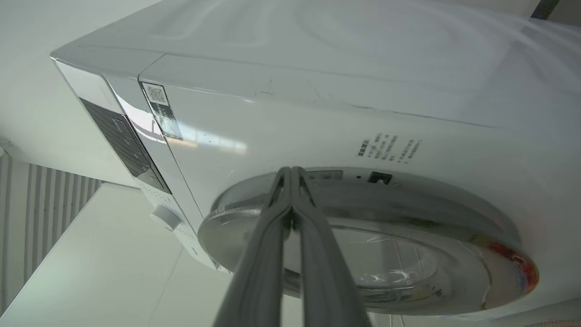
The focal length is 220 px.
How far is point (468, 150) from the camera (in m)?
0.178
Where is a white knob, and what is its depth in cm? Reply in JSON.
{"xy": [162, 215], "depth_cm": 40.4}
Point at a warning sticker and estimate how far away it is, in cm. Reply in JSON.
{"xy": [390, 148], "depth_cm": 19.1}
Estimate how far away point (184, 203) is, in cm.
34.8
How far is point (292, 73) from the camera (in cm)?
20.3
